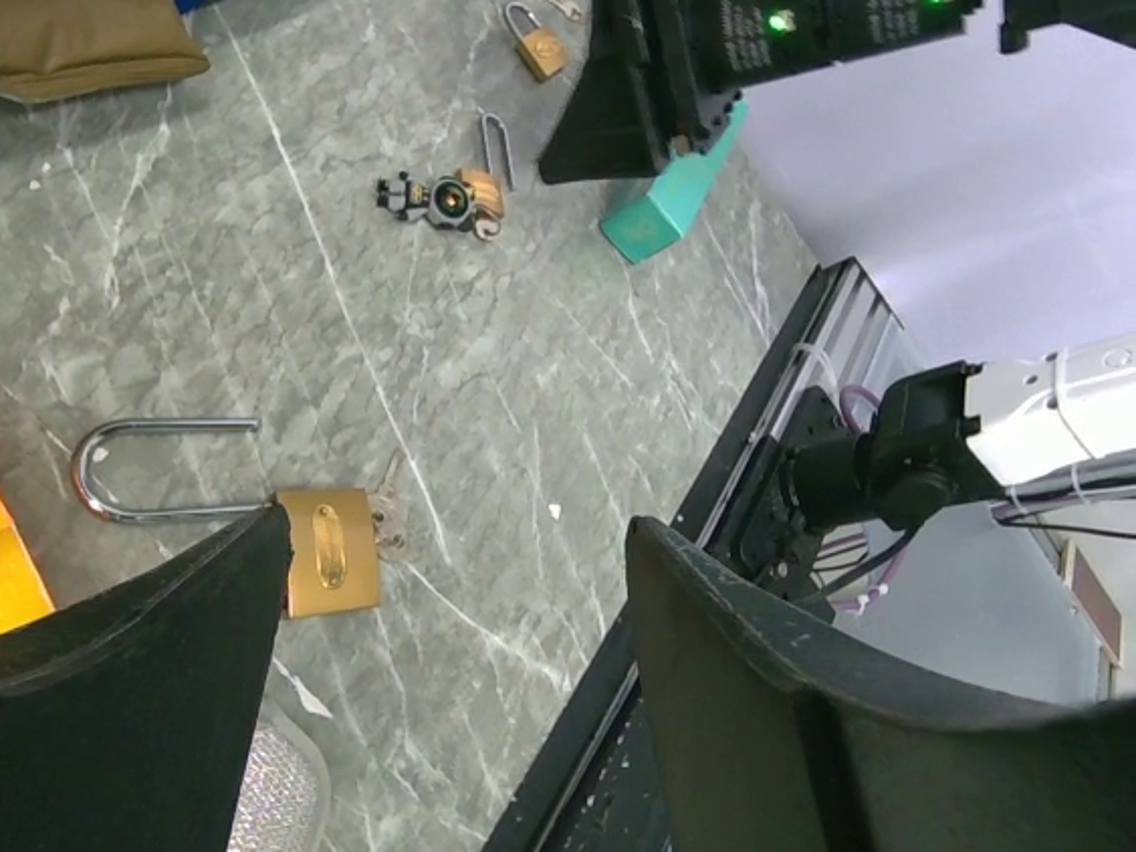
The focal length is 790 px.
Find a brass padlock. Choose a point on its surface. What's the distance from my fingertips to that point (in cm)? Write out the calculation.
Where the fingertips would meet: pixel (456, 531), depth ≈ 14.9 cm
Brass padlock: pixel (541, 49), depth ≈ 55.1 cm
Ahead = object depth - fingertip depth = 55.1 - 14.9 = 40.2 cm
Right of the fingertips ≈ 4.4 cm
Down from the fingertips ≈ -28.9 cm
Distance = √(ahead² + right² + down²) = √(40.2² + 4.4² + (-28.9)²) = 49.7 cm
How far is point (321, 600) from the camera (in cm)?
35.0
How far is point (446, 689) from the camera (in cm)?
39.0
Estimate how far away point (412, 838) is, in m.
0.360
